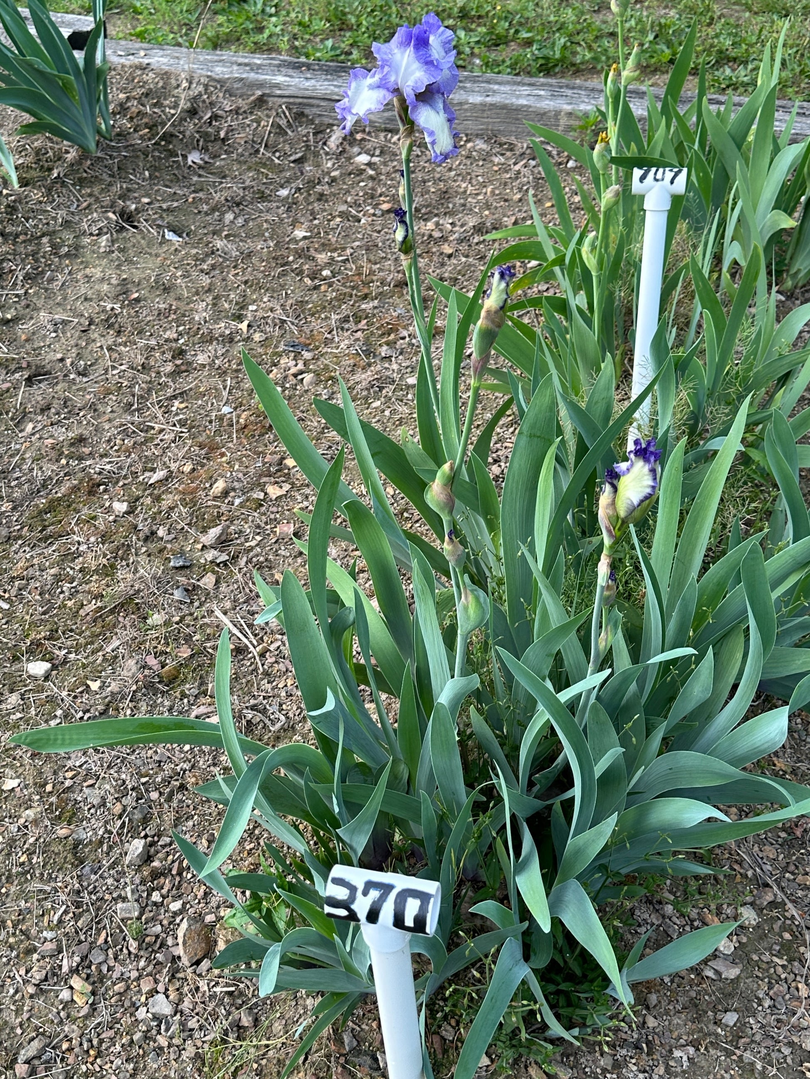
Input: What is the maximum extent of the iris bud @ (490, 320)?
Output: 0.105 meters.
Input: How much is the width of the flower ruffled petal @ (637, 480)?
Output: 0.034 meters.
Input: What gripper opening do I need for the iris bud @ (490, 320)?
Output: 0.022 meters.
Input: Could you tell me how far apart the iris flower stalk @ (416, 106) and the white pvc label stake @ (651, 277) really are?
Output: 0.581 meters.
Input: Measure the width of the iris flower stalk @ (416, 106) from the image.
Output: 0.103 meters.
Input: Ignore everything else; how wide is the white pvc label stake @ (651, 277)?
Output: 0.028 meters.
